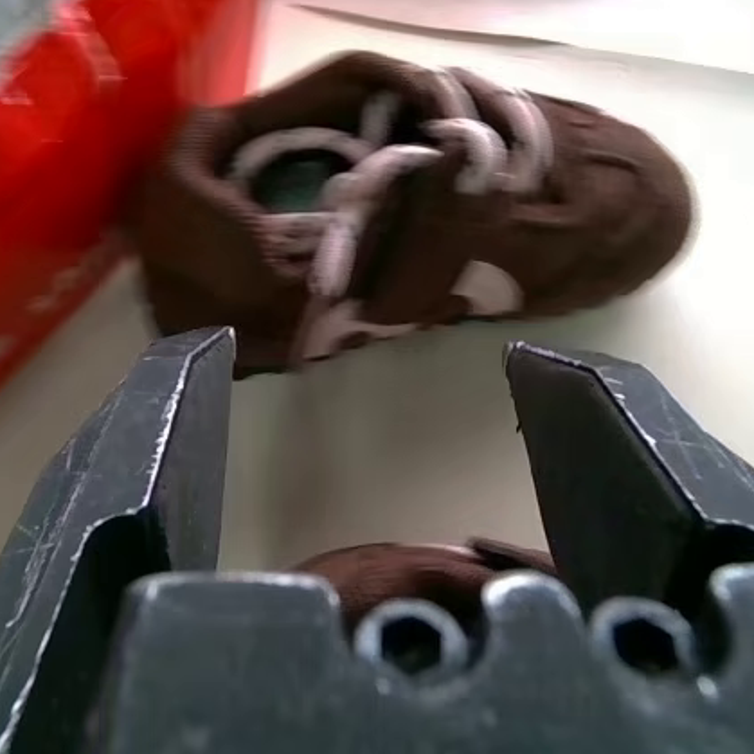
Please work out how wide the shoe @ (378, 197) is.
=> Maybe 58 millimetres.
